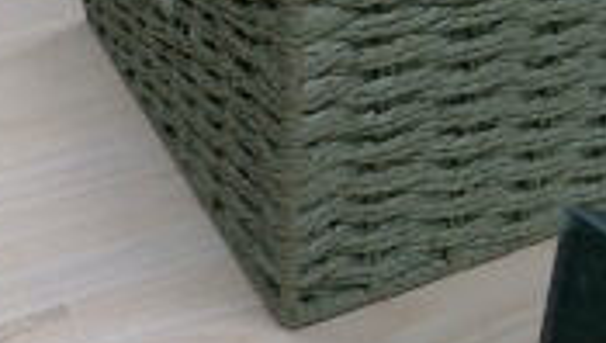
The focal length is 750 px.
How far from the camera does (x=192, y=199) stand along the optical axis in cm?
29.4

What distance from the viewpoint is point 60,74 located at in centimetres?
37.0

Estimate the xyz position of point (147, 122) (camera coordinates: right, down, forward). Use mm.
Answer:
(-71, -22, 336)

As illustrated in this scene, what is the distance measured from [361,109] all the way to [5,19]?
0.972ft

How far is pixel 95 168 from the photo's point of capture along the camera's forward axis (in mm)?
310

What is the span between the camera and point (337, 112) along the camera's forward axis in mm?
204

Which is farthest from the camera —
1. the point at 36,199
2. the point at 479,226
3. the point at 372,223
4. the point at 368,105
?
the point at 36,199

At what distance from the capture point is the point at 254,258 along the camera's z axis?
249 millimetres

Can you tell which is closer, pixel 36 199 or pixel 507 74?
pixel 507 74

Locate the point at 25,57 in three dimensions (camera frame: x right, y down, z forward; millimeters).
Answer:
(-148, -61, 386)

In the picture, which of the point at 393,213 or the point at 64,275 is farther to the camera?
the point at 64,275

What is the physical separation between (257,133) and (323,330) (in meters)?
0.069

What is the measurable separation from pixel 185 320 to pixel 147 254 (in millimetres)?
36

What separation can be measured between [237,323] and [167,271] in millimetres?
35

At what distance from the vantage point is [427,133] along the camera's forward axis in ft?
0.730

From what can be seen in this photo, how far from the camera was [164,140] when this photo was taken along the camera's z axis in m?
0.321

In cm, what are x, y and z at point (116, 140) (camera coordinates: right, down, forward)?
(-8.3, -1.4, 32.5)

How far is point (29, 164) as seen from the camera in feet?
1.023

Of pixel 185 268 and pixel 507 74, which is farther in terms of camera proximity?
pixel 185 268

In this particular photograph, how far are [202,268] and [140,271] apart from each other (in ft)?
0.073

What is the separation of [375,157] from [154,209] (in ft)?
0.352

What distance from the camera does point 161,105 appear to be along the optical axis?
0.308 meters

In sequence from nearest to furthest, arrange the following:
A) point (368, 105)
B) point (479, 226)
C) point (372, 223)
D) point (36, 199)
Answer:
point (368, 105) → point (372, 223) → point (479, 226) → point (36, 199)
